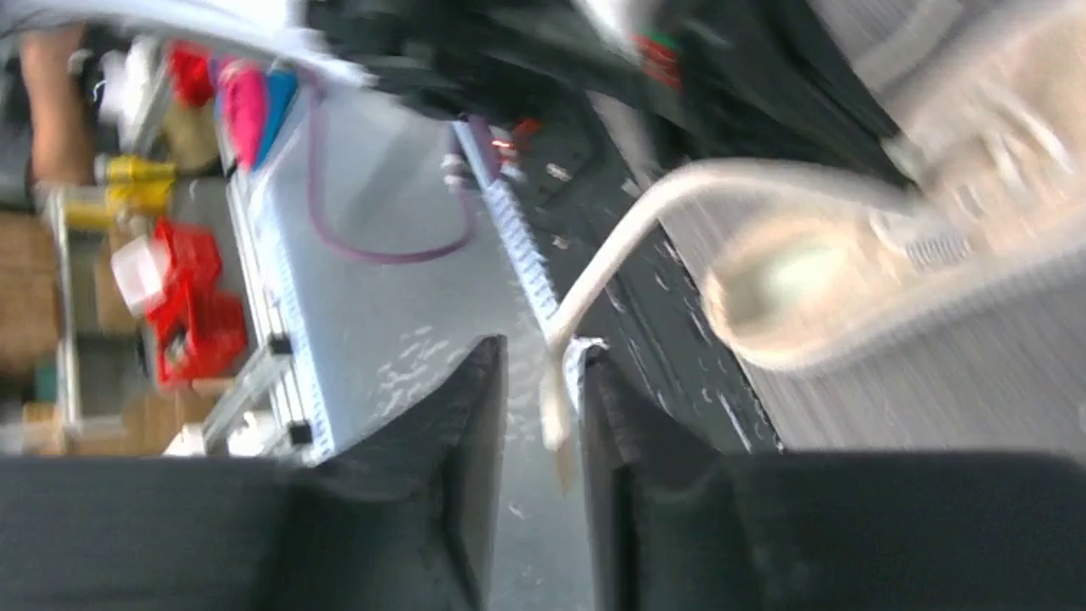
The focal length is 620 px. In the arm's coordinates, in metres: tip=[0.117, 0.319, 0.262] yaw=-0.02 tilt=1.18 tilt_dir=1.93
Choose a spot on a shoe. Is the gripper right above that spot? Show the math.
Shoe: pixel (1036, 122)
Spot straight below the gripper: (855, 364)
Gap right in the image ~ 0.091 m
Gap up in the image ~ 0.090 m
Image right, in the arm's axes = (cos(yaw), sin(yaw)) = (cos(-0.02), sin(-0.02)) = (1.000, -0.020)
Image up, in the arm's axes = (-sin(yaw), cos(yaw)) = (0.020, 1.000)
Move = gap right * image right + gap up * image up = 0.091 * (1.000, -0.020) + 0.090 * (0.020, 1.000) = (0.093, 0.088) m
Target = tip + move = (0.117, 0.319) + (0.093, 0.088) = (0.210, 0.407) m
Distance to move = sqrt(0.093**2 + 0.088**2) = 0.128 m
Lined up (within 0.02 m)? 0.128 >= 0.02, so no
